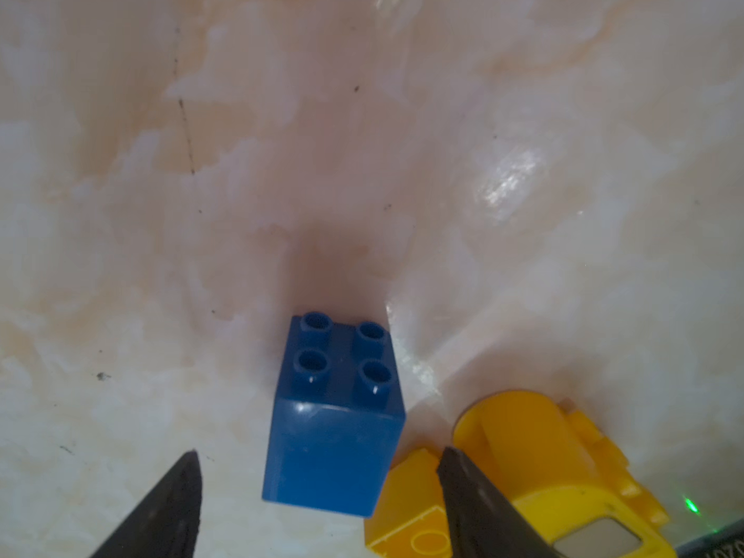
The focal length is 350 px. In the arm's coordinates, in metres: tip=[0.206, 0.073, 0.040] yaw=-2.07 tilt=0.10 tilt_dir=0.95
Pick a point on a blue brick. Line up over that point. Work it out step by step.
Blue brick: at (338, 420)
Where the gripper would land: (316, 471)
Error right in the image ≈ 0.006 m
Error up in the image ≈ 0.019 m
Image right, in the arm's axes = (cos(yaw), sin(yaw)) = (cos(-2.07), sin(-2.07)) = (-0.479, -0.878)
Image up, in the arm's axes = (-sin(yaw), cos(yaw)) = (0.878, -0.479)
Move = error right × image right + error up × image up = 0.006 × (-0.479, -0.878) + 0.019 × (0.878, -0.479) = (0.014, -0.014) m
Goal = tip + move = (0.206, 0.073) + (0.014, -0.014) = (0.220, 0.059) m
Distance to move = √(0.014² + (-0.014)²) = 0.01980 m
Lined up already (within 0.02 m)? 0.01980 < 0.02, so yes
